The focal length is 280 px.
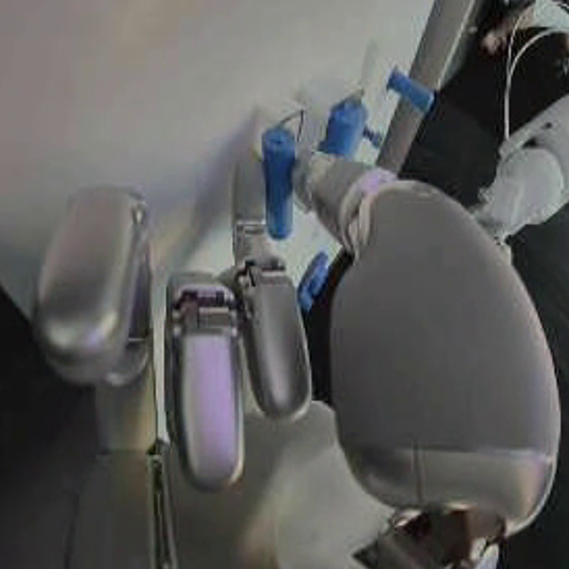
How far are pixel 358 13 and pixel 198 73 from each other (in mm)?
113

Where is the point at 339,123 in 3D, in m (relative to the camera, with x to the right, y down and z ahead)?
(0.028, -0.067, 0.134)

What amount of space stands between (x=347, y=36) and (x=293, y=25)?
0.056m

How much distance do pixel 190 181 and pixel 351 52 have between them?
4.88 inches

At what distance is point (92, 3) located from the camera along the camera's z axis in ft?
0.143

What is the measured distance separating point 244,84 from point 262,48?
1.4cm

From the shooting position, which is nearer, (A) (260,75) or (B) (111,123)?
(B) (111,123)

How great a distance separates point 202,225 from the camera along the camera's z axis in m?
0.129

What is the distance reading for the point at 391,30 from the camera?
0.173m

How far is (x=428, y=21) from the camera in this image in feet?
0.799

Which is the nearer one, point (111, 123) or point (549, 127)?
point (111, 123)

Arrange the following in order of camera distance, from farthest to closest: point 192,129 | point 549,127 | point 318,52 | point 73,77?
point 549,127, point 318,52, point 192,129, point 73,77

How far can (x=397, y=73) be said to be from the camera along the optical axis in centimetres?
20.6

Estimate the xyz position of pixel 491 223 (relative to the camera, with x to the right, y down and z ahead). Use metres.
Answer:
(0.290, -0.062, 0.322)

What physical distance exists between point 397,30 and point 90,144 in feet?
0.777

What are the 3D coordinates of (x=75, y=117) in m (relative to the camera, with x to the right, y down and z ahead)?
(-0.056, -0.033, 0.057)

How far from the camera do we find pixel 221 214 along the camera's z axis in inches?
5.40

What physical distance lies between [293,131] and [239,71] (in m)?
0.039

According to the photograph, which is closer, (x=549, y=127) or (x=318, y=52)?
(x=318, y=52)

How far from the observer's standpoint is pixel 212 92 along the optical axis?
91 millimetres

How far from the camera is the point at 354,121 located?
13.6cm

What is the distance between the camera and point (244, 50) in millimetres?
90

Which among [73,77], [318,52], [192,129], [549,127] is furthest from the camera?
[549,127]
